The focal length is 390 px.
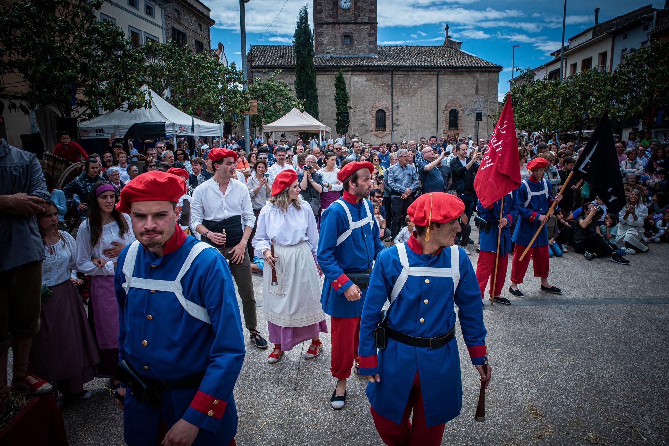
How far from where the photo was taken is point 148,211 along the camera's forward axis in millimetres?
1853

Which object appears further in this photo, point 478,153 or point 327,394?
point 478,153

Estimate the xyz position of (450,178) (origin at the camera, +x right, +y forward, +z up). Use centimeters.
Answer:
(290, 967, 111)

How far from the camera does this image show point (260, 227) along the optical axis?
13.6 feet

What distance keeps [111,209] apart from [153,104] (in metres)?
10.9

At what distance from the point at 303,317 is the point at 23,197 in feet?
8.40

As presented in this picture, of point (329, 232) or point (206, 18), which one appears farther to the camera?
point (206, 18)

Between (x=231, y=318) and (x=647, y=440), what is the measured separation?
332 cm

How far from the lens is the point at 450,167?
30.1 feet

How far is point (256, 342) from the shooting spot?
4.46 meters

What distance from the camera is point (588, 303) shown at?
18.4ft

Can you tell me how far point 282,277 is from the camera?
3.98 metres

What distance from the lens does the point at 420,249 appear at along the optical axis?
236cm

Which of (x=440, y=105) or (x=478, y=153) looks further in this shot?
(x=440, y=105)

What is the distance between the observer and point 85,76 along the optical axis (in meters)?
9.95

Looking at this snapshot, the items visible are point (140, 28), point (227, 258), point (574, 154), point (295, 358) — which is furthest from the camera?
point (140, 28)

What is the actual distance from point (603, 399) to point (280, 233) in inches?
132

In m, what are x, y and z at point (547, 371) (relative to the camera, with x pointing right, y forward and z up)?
(2.15, 3.91, -1.50)

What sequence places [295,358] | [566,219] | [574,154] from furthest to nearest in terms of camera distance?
[574,154] > [566,219] > [295,358]

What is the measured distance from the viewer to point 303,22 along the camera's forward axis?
115 feet

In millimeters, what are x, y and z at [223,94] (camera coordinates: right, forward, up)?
(-5189, 18078, 6024)

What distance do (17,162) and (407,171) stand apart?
23.4ft

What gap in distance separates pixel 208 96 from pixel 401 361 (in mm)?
16543
